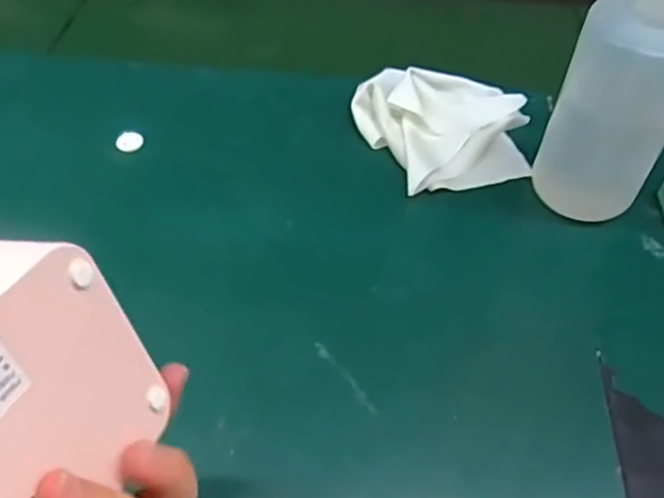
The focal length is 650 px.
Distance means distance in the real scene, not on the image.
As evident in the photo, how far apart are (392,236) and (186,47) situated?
335 millimetres

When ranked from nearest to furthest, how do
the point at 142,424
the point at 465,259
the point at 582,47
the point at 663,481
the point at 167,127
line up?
the point at 142,424
the point at 663,481
the point at 582,47
the point at 465,259
the point at 167,127

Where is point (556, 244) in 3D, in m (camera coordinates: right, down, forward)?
(0.161, -0.003, 0.463)

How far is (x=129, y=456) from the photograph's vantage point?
252 mm

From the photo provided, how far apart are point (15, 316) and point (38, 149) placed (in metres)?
0.32

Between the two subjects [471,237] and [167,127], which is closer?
[471,237]

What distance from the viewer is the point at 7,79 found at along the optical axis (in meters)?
0.55

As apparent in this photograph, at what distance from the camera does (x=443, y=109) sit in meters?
0.52

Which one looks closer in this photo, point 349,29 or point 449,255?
point 449,255

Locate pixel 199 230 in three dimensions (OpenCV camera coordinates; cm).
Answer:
(-9.3, -1.3, 45.7)

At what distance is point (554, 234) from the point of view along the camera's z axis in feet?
1.53

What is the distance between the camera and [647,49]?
375mm

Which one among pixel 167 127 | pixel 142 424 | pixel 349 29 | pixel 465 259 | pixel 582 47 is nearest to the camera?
pixel 142 424

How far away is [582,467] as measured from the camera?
35.0 cm

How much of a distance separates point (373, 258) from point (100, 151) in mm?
229

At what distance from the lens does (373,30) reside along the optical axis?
2.009 feet

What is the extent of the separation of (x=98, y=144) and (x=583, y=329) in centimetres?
37.8

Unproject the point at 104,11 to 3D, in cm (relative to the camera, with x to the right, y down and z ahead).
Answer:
(-22.9, -23.9, 65.7)

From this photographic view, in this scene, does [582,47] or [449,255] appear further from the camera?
[449,255]

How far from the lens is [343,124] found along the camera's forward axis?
0.53 meters

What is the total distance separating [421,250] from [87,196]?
9.57 inches

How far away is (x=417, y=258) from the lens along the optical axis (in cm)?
44.6

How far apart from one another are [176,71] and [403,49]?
20.8cm
